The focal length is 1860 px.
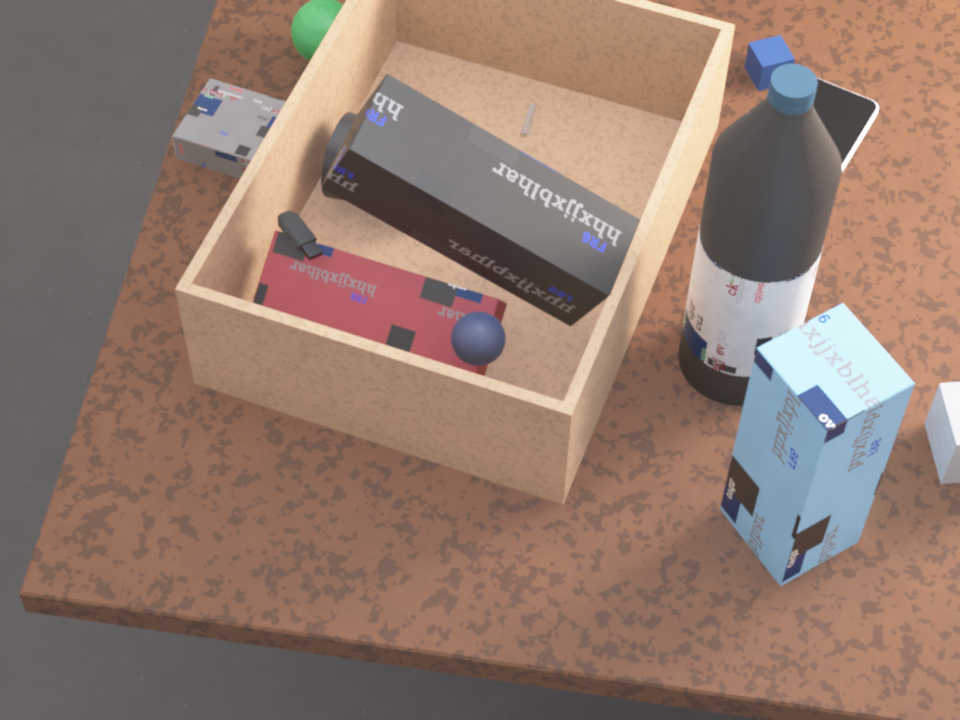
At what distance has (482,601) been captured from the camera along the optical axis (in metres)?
1.327

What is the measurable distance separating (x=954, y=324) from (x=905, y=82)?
260 mm

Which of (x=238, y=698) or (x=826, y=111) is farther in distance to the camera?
(x=238, y=698)

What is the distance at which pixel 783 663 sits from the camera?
4.270 ft

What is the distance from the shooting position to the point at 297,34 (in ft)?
5.219

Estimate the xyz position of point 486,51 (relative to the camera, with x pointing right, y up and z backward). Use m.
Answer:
(0.006, 0.266, -1.607)

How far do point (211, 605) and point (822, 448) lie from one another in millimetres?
447

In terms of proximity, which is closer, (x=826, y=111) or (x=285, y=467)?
(x=285, y=467)

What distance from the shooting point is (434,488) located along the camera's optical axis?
1380 millimetres

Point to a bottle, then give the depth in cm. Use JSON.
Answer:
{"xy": [758, 235], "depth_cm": 125.8}

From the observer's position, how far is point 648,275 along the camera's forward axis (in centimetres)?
144.5

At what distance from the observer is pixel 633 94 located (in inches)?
62.32

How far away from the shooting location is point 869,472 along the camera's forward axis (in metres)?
1.263

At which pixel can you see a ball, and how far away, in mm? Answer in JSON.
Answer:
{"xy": [478, 338], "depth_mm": 1337}

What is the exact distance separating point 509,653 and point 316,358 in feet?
0.822

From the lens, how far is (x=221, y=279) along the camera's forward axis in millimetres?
1393

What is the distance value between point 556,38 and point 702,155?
0.516 feet

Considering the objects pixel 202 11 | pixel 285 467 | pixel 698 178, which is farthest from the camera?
pixel 202 11

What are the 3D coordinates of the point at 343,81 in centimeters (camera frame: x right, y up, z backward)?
(-11.2, 22.8, -152.9)
